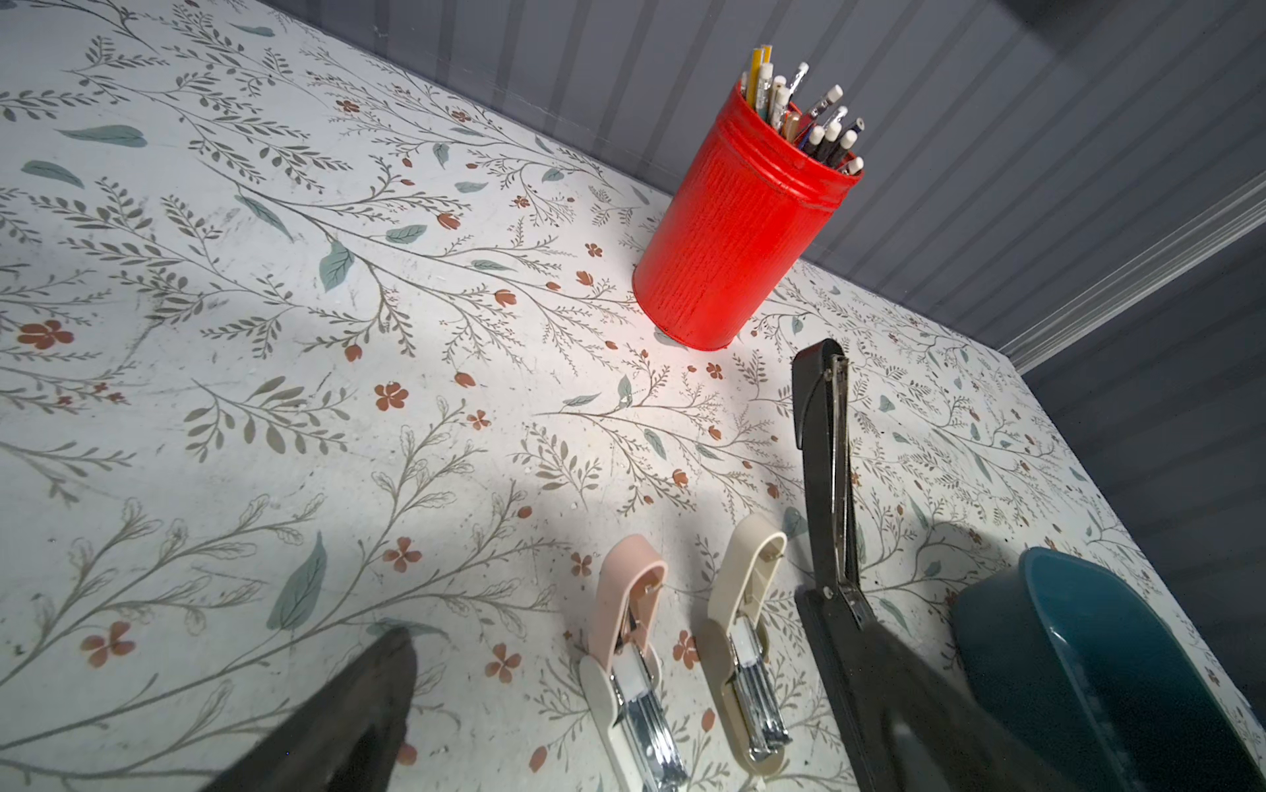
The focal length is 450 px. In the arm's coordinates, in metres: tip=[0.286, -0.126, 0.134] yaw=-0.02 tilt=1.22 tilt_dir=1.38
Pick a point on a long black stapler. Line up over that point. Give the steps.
Long black stapler: at (920, 738)
Spot straight below the gripper: (502, 728)
Gap right in the image ~ 0.038 m
Gap up in the image ~ -0.015 m
Image right, in the arm's axes = (cos(yaw), sin(yaw)) = (cos(-0.02), sin(-0.02)) = (1.000, -0.020)
Image up, in the arm's axes = (-sin(yaw), cos(yaw)) = (0.020, 1.000)
Move = gap right * image right + gap up * image up = 0.038 * (1.000, -0.020) + (-0.015) * (0.020, 1.000) = (0.038, -0.016) m
New position = tip + move = (0.286, -0.126) + (0.038, -0.016) = (0.324, -0.142) m
Length of the move = sqrt(0.038**2 + (-0.016)**2) = 0.041 m
Lined up before the move (within 0.02 m)? 0.041 >= 0.02, so no
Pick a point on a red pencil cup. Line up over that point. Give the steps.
Red pencil cup: at (758, 199)
Spot straight below the gripper: (502, 728)
Gap right in the image ~ 0.087 m
Gap up in the image ~ 0.247 m
Image right, in the arm's axes = (cos(yaw), sin(yaw)) = (cos(-0.02), sin(-0.02)) = (1.000, -0.020)
Image up, in the arm's axes = (-sin(yaw), cos(yaw)) = (0.020, 1.000)
Move = gap right * image right + gap up * image up = 0.087 * (1.000, -0.020) + 0.247 * (0.020, 1.000) = (0.092, 0.245) m
New position = tip + move = (0.286, -0.126) + (0.092, 0.245) = (0.378, 0.119) m
Length of the move = sqrt(0.092**2 + 0.245**2) = 0.262 m
Lined up before the move (within 0.02 m)? 0.262 >= 0.02, so no
